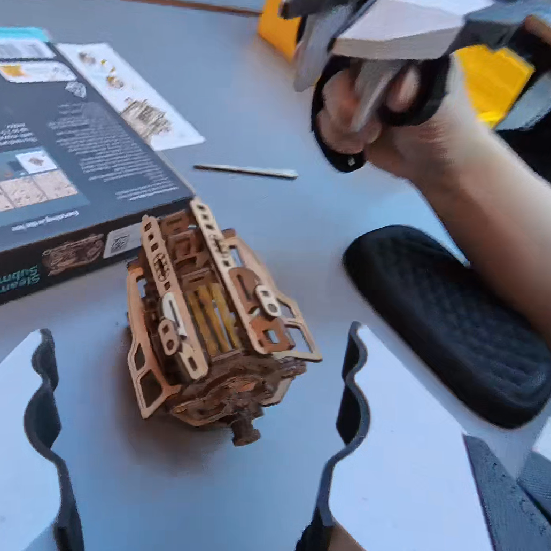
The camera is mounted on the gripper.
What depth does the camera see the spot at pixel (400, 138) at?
326 millimeters.

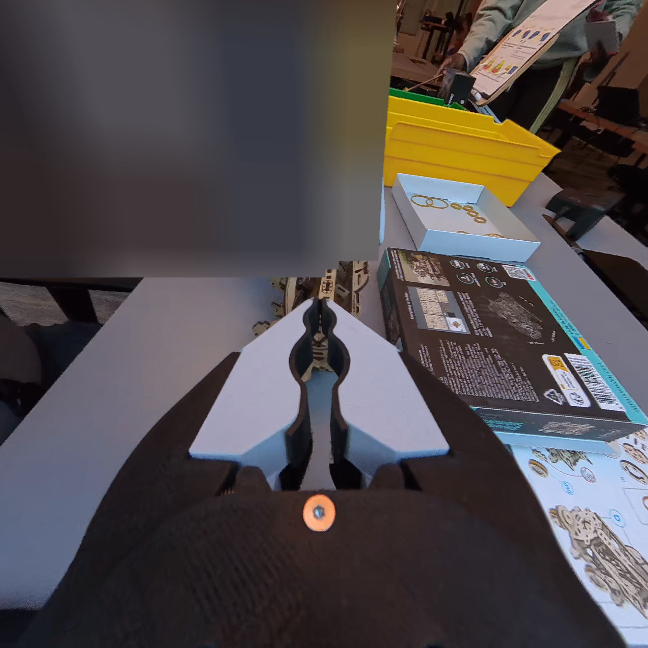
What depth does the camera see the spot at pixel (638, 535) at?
181 millimeters.

